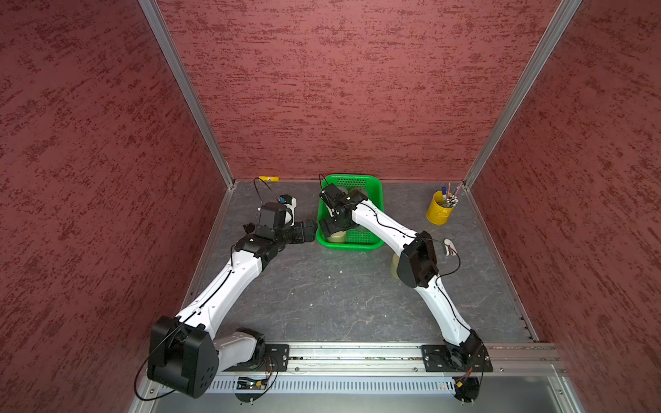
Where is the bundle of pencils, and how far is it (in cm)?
(449, 200), 94.1 cm
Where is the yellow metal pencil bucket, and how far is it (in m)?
(437, 213), 1.018 m
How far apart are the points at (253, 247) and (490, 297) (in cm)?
83.2
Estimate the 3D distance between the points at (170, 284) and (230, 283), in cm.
50.9
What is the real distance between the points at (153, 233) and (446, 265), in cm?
100.4
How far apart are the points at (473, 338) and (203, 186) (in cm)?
108.8
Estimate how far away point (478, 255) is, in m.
0.990
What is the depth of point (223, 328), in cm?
47.2
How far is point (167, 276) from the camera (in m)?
0.819
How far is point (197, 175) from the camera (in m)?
0.992
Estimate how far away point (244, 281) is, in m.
0.520
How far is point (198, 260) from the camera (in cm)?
100.7
